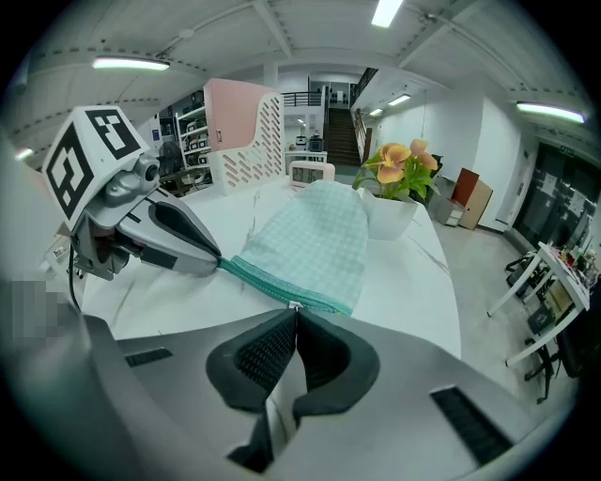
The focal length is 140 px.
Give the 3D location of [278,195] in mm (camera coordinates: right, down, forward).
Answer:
(-53, -111, 361)

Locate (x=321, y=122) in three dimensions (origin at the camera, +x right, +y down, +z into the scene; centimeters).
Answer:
(71.4, -360.5, 367.4)

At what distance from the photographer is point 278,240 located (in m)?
0.163

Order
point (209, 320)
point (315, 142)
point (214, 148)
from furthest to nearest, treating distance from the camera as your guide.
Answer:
point (315, 142) → point (214, 148) → point (209, 320)

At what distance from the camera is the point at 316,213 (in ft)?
0.614

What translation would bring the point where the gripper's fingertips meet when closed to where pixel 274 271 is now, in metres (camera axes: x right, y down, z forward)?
(-0.016, -0.021, 0.028)

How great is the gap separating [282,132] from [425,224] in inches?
20.10

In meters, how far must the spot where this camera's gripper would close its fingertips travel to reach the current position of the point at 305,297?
0.018

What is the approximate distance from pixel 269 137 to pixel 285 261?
0.446 meters

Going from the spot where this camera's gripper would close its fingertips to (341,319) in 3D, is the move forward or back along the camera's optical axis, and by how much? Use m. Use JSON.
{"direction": "back", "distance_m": 0.023}

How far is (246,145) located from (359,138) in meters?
5.001

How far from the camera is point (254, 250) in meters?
0.158

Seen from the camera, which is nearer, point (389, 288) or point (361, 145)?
point (389, 288)

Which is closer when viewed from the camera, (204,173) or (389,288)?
(389,288)

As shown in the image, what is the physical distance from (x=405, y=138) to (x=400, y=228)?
4.644 meters

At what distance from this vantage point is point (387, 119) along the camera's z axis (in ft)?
10.864

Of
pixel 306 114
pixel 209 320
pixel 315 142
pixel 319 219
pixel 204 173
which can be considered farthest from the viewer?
pixel 306 114

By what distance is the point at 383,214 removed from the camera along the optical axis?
17.1cm

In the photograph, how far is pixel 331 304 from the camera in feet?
0.369

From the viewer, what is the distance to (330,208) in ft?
0.597

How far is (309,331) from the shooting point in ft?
0.287

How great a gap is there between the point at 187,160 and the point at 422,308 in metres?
4.205

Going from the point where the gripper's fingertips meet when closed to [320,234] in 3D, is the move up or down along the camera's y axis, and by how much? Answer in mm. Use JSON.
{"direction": "up", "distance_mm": 58}

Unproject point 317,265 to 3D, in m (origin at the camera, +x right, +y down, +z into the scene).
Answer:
(0.019, 0.028, 0.142)

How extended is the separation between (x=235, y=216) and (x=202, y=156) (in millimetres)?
3545

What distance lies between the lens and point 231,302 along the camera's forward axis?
123 millimetres
